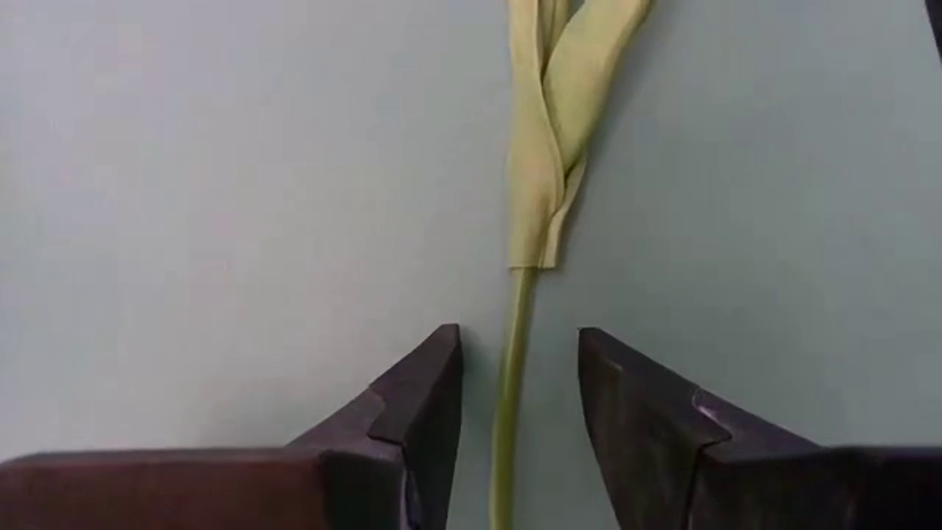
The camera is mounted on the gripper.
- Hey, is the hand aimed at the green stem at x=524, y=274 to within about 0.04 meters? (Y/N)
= Y.
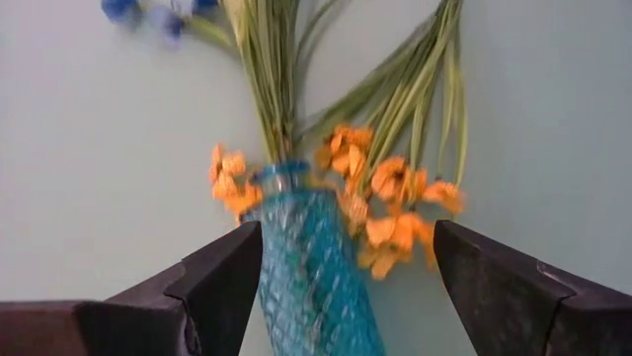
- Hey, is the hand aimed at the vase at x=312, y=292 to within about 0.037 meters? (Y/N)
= N.
